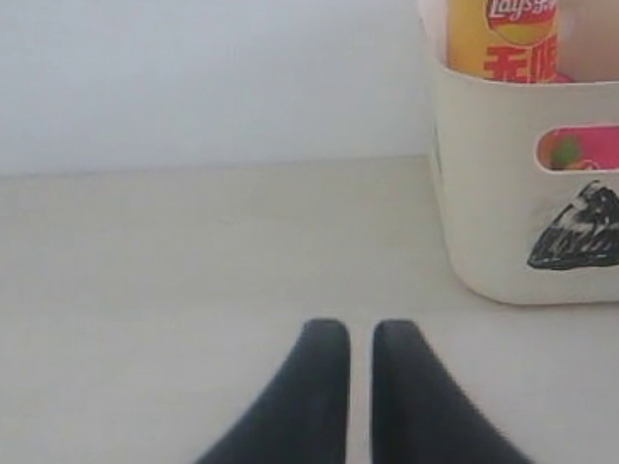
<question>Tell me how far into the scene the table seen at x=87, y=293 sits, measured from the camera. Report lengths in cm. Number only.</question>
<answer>55</answer>
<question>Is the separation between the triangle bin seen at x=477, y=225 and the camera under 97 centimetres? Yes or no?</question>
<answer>yes</answer>
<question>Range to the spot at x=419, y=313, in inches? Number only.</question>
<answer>20</answer>
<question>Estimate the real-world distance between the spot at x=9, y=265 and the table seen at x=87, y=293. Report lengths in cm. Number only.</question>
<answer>8</answer>
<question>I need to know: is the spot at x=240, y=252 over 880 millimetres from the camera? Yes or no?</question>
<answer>no</answer>
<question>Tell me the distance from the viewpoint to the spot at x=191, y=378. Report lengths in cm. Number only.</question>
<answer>46</answer>
